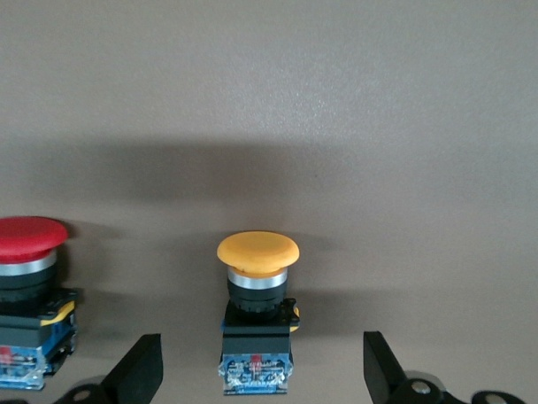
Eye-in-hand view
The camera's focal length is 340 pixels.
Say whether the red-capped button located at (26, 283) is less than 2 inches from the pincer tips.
no
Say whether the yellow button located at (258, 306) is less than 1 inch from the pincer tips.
yes
